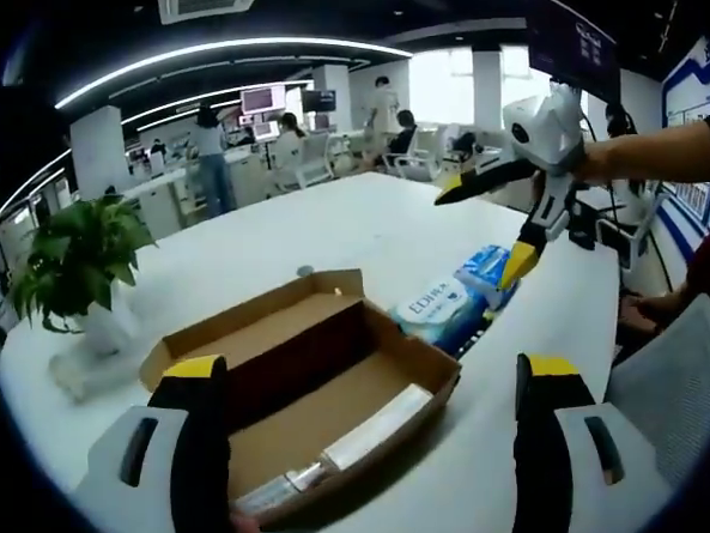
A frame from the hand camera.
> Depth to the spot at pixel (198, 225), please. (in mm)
835 millimetres
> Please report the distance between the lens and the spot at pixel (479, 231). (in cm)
63.5 centimetres
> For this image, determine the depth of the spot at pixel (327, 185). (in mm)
1105 millimetres
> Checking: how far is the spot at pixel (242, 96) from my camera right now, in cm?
244.5 centimetres
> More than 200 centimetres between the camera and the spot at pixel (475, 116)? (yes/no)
yes
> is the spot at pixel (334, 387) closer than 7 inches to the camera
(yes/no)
no
